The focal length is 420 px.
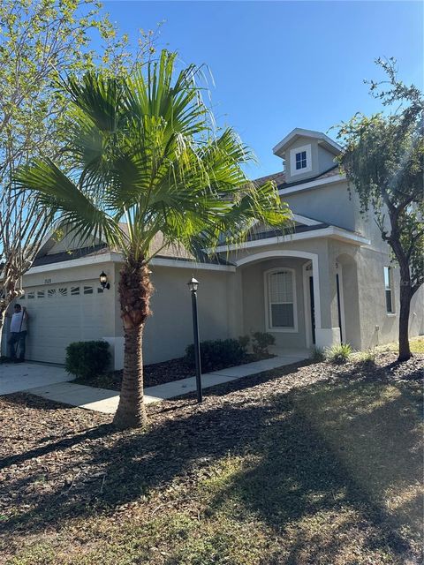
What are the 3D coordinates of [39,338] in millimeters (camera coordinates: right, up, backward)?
(-5656, -1837, -13617)

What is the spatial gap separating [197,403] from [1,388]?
16.5ft

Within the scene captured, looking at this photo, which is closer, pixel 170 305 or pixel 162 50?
pixel 162 50

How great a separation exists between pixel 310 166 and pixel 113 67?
906 cm

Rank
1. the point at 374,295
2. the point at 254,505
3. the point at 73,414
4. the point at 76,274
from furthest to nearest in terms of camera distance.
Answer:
the point at 374,295
the point at 76,274
the point at 73,414
the point at 254,505

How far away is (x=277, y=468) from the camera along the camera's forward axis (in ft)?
15.2

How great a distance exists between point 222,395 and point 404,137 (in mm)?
6970

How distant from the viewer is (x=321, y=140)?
48.5ft

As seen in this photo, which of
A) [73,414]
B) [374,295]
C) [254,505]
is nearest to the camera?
[254,505]

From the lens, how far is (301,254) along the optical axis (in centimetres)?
1236

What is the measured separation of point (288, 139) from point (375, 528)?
1408cm

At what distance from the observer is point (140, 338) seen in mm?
6211

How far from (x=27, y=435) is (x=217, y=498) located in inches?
136

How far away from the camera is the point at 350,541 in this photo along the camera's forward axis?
327cm

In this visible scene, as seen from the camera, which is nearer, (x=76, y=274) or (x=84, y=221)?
(x=84, y=221)

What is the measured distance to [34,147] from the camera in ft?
24.5

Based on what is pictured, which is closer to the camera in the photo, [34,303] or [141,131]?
[141,131]

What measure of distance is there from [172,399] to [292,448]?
3.38 metres

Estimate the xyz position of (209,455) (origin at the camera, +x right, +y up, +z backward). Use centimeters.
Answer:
(-3, -212, -508)

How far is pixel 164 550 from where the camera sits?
323 centimetres

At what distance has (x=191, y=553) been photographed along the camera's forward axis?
3176mm

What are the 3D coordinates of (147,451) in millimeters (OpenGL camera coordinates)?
(-819, -2134, -5246)

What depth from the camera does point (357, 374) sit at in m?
9.26
